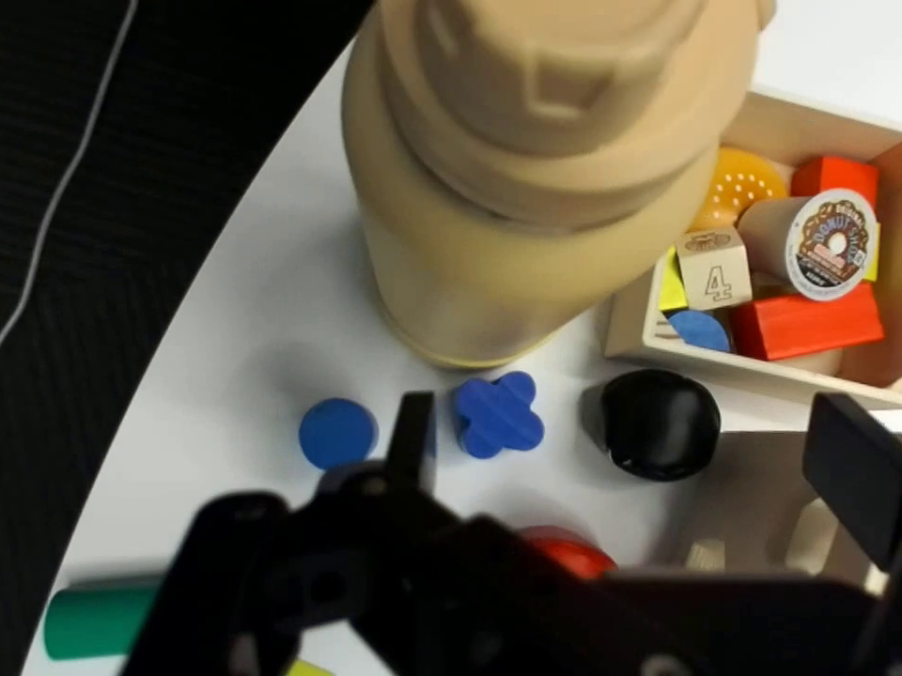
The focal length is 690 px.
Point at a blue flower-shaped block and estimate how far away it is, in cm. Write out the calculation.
Location: (498, 423)
Edge pixels: (490, 382), (504, 448)
Span in pixels = sqrt((504 - 490)^2 + (448 - 382)^2) = 67 px
Physical span ≈ 3.0 cm
Depth = focal length * physical span / span in pixels = 690 * 3.0 / 67 = 30.9 cm
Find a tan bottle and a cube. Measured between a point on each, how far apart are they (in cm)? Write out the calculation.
Tan bottle: at (540, 109), depth ≈ 10.0 cm
Cube: at (711, 252), depth ≈ 32.6 cm
Gap across the image ≈ 9.8 cm
Depth gap = 32.6 - 10.0 = 22.6 cm
Straight-line distance = sqrt(gap across the image^2 + depth gap^2) = sqrt(9.8^2 + 22.6^2) = 24.6 cm
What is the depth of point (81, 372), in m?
1.030
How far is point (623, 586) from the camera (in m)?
0.092
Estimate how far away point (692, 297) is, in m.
0.335
